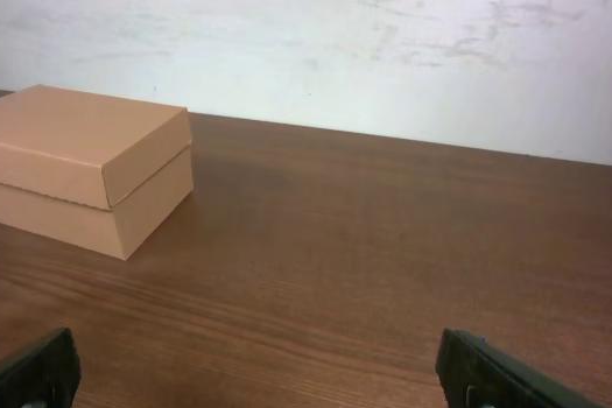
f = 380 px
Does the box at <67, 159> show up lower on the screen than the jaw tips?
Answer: No.
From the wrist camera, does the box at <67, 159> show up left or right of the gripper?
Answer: Going by the photo, left.
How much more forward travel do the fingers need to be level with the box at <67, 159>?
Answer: Approx. 21.2 centimeters.
